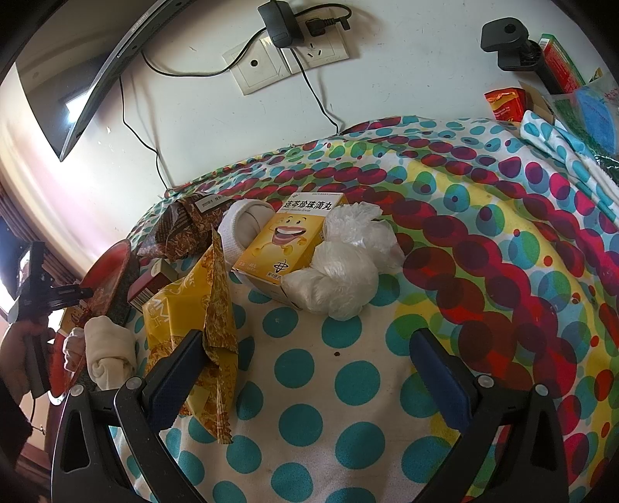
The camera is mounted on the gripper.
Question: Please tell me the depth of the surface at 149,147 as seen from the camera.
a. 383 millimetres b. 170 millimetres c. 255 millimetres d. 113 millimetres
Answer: a

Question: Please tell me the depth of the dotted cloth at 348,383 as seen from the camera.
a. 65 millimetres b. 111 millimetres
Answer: b

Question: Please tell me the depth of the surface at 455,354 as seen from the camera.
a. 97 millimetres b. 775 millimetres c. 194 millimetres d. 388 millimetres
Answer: a

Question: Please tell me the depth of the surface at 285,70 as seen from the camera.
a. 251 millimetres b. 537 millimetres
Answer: a

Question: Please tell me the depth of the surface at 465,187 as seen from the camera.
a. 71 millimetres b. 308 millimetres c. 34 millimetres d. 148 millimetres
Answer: d

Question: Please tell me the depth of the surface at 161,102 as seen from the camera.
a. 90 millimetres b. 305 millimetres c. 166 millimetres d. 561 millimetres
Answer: b

